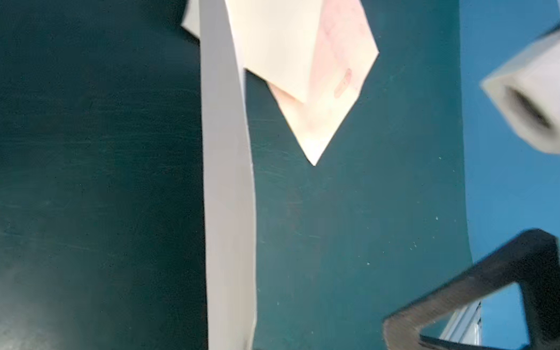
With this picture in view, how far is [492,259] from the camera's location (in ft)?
0.530

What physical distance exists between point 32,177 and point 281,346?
202 mm

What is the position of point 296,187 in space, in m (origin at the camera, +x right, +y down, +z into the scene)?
(0.010, 0.009, 0.268)

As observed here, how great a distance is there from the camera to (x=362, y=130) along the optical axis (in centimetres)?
33.4

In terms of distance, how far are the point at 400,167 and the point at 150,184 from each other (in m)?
0.295

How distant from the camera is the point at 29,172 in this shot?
0.448 ft

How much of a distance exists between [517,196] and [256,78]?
489 mm

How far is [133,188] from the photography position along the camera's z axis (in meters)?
0.171

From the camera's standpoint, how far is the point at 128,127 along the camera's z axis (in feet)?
0.545

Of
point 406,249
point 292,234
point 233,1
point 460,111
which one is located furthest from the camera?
point 460,111

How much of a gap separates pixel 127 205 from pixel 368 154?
237 mm

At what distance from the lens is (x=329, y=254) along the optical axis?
309mm

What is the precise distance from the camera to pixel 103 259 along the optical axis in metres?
0.163

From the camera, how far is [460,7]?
0.514 meters

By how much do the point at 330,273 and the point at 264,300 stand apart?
7.9 cm

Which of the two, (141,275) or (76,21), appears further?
(141,275)

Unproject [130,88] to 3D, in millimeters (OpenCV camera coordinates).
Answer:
(-73, -39, 165)

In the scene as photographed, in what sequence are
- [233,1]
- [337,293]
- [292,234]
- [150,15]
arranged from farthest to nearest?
[337,293] > [292,234] > [233,1] > [150,15]

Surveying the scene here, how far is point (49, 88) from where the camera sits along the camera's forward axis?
0.456 ft

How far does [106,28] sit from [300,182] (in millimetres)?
165

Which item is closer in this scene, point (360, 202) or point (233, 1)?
point (233, 1)

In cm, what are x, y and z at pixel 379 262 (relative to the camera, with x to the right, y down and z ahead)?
(9.8, 8.2, 37.9)

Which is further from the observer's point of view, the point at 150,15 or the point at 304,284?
the point at 304,284
